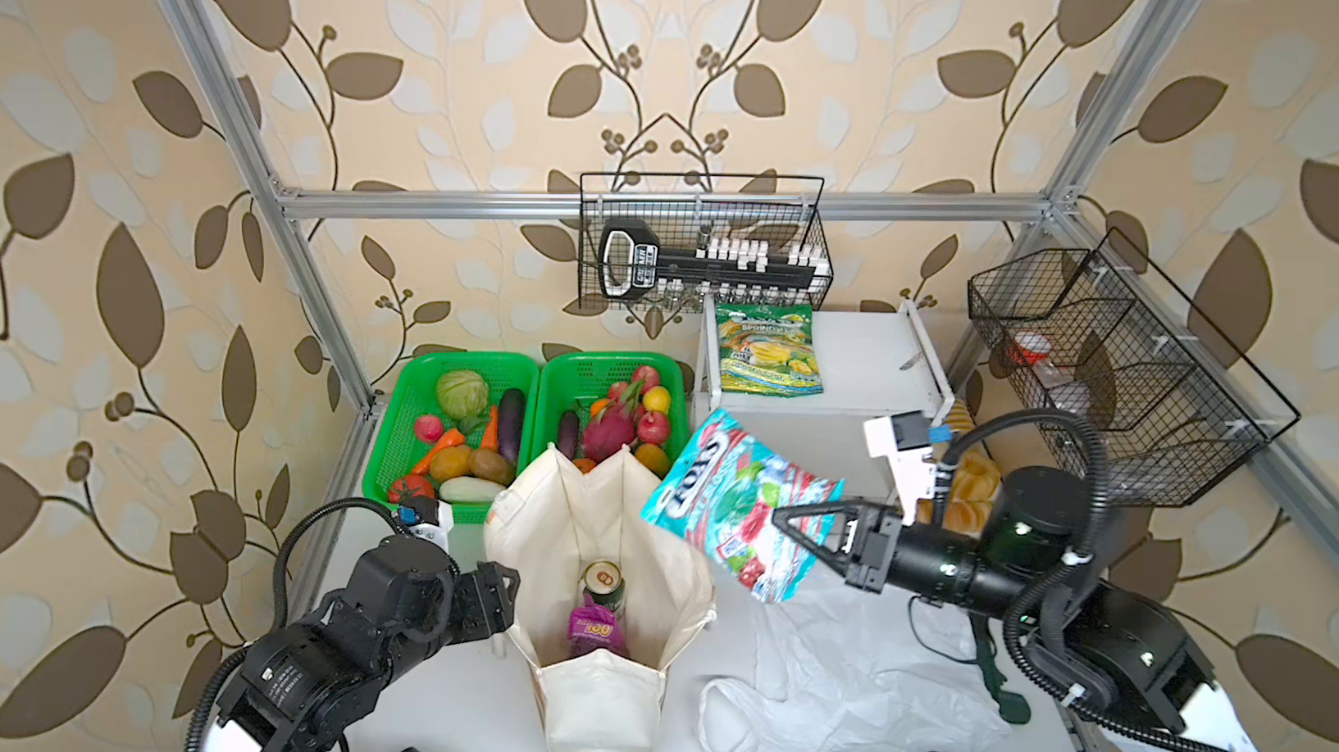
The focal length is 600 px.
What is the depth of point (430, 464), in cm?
108.0
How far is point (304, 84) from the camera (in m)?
0.82
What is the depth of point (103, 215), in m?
0.65
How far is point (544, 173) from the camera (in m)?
0.92
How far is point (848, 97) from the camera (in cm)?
82.6
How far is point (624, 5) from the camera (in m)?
0.75
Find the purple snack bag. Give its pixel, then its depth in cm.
(590, 627), 78.3 cm
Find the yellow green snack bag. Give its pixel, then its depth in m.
(771, 350), 0.779 m
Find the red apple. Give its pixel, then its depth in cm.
(648, 421), 109.4 cm
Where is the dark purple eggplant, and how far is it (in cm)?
(512, 405), 114.8 cm
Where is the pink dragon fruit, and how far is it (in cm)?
(610, 430), 106.4 cm
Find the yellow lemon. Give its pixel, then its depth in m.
(656, 399), 1.126 m
